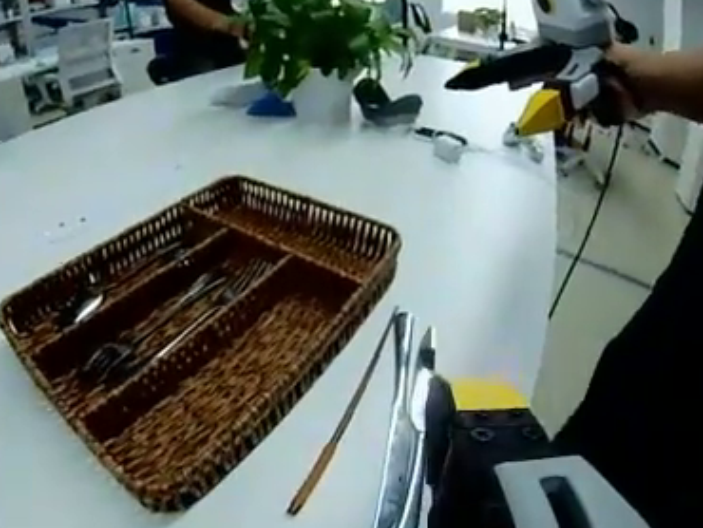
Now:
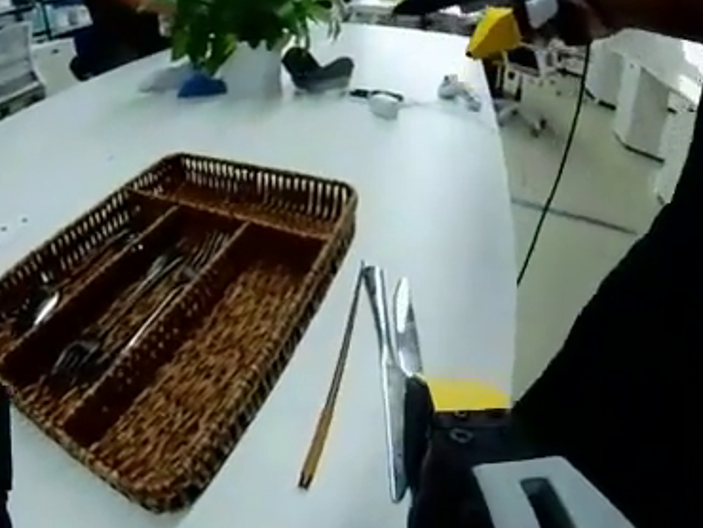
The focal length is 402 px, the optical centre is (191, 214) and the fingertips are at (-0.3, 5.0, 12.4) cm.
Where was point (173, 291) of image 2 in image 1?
[210, 311]
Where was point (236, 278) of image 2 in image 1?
[272, 306]
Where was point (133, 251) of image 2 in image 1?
[180, 266]
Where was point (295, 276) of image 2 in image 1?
[327, 312]
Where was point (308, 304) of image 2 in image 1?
[333, 342]
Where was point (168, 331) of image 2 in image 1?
[197, 348]
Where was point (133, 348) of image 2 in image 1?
[162, 359]
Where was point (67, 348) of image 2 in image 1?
[101, 348]
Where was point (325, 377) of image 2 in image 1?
[336, 413]
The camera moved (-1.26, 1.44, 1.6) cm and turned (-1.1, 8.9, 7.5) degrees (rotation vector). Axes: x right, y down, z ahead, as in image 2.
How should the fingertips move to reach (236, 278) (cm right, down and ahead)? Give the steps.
In image 1: (272, 306)
Lens distortion: too large to triangulate
Depth ≈ 37.6 cm
Right of the camera = (x − centre x) × depth ÷ focal length = (236 − 191) × 37.6 ÷ 402 = 4.2 cm
Down from the camera = (y − centre y) × depth ÷ focal length = (278 − 214) × 37.6 ÷ 402 = 6.0 cm
From the fingertips = (right, down, depth) − fingertips = (4.2, 6.0, 37.6) − (-0.3, 5.0, 12.4) = (4.5, 1.0, 25.2) cm
Between the fingers? no
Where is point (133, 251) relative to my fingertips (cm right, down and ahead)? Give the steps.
In image 1: (180, 266)
Lens distortion: small
With the camera's turn undone = (180, 266) rotated by (1.1, -8.9, -7.5) degrees = (124, 264)
Disparity in y = 264 − 251 = 13 px
Pixels from centre = 264 − 214 = 50 px
Depth = (focal length × move down − pixels from centre × move ahead) ÷ disparity = (402 × 1.44 − 50 × 1.6) ÷ 13 = (578.88 − 80) ÷ 13 = 498.88 ÷ 13 = 38.4 cm
Right of the camera = (x − centre x) × depth ÷ focal length = (133 − 191) × 38.4 ÷ 402 = -5.5 cm
Down from the camera = (y − centre y) × depth ÷ focal length = (251 − 214) × 38.4 ÷ 402 = 3.5 cm
From the fingertips = (right, down, depth) − fingertips = (-5.5, 3.5, 38.4) − (-0.3, 5.0, 12.4) = (-5.2, -1.5, 26.0) cm
Between the fingers? no
